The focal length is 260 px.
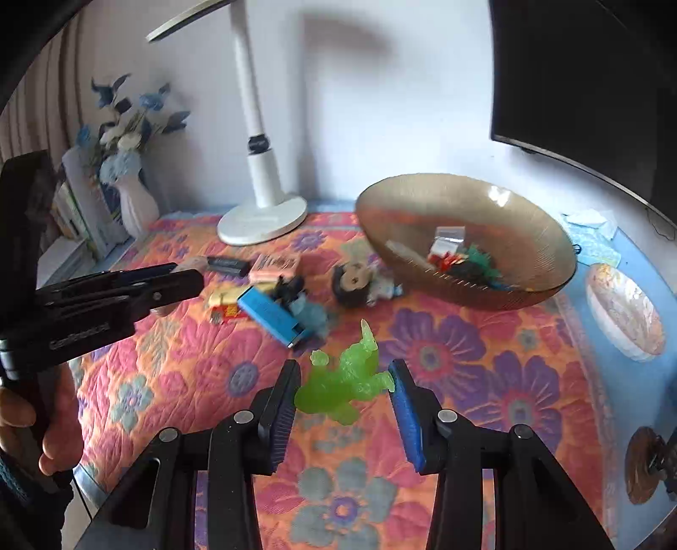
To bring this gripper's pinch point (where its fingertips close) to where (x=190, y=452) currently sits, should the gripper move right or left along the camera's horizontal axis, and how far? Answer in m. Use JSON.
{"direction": "left", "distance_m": 0.047}

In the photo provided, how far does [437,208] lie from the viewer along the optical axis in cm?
36.3

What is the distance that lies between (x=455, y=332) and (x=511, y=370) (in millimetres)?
65

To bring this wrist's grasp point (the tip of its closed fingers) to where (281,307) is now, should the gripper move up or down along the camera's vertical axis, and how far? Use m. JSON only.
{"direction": "up", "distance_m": 0.029}

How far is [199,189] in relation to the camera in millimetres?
511

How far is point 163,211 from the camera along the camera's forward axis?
22.46 inches

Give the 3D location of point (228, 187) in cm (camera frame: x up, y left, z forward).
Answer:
(24.8, 25.0, 49.8)

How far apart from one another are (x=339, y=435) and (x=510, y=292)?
16.3cm

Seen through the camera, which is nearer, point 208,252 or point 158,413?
point 158,413

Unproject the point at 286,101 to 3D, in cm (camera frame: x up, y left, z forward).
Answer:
(35.3, 9.8, 35.9)

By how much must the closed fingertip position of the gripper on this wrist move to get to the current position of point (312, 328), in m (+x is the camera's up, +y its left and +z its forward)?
(0.010, 0.027, 0.103)

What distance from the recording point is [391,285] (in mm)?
253

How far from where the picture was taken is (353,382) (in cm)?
11.5

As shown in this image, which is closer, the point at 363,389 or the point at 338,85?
the point at 363,389

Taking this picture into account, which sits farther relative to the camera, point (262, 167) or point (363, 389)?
point (262, 167)

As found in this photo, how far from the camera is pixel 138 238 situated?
43.2 cm

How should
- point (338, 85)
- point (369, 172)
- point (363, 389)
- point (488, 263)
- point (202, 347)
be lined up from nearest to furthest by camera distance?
point (363, 389)
point (202, 347)
point (488, 263)
point (338, 85)
point (369, 172)

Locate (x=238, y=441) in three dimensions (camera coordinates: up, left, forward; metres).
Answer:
(-0.042, 0.031, 0.064)

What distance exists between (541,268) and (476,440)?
0.295 m

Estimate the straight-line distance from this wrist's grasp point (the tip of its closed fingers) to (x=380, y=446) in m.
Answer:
0.077

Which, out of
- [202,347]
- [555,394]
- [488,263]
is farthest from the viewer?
[488,263]

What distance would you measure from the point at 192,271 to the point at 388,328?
17.1 cm

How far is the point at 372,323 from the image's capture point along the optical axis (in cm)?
24.3

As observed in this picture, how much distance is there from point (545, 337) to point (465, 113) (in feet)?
1.197

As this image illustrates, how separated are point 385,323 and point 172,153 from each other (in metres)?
0.611

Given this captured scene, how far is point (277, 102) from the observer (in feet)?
1.181

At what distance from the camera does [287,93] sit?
0.347 metres
